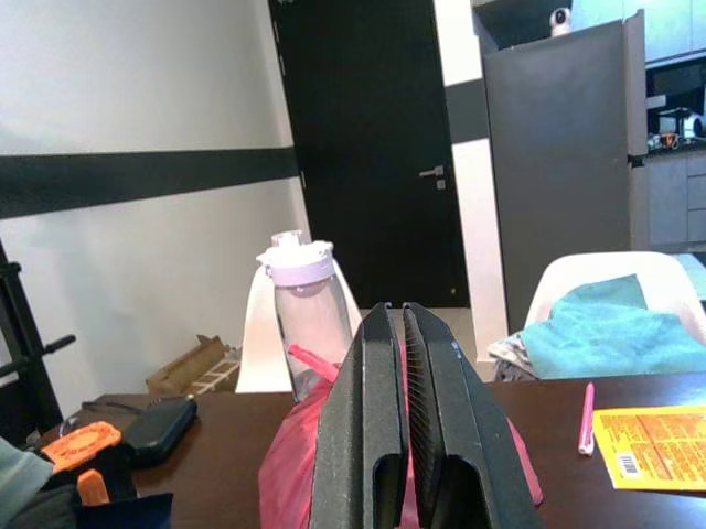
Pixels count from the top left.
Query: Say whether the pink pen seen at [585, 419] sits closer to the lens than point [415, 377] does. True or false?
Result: False.
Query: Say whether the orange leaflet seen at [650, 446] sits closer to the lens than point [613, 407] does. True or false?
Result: True.
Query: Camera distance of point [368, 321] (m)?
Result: About 0.10 metres.
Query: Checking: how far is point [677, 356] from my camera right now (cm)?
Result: About 71 centimetres.
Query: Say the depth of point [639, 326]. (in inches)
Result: About 31 inches.
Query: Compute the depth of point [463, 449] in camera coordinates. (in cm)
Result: About 7 centimetres.
